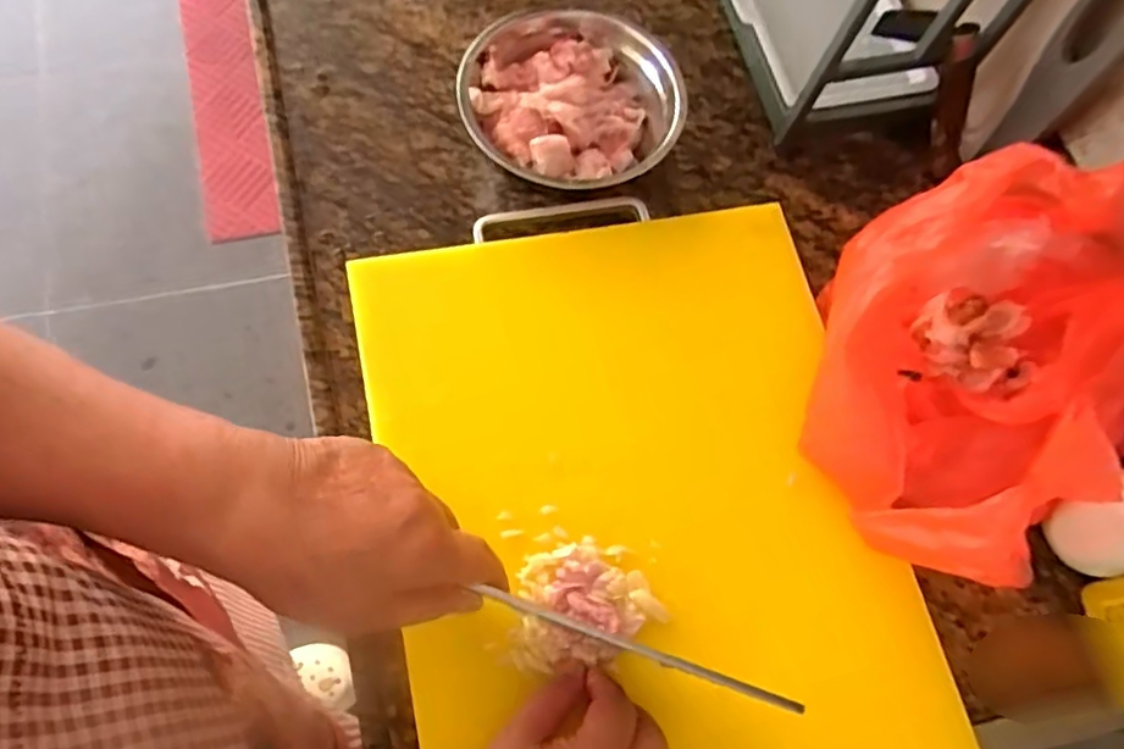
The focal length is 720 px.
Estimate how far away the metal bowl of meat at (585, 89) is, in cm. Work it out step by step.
Endpoints: (456, 99), (686, 99)
Actual size: about 19.5 cm
Size in the image = 686 - 456 = 230 px
Depth = focal length * actual size / size in the image = 720 * 19.5 / 230 = 61.0 cm
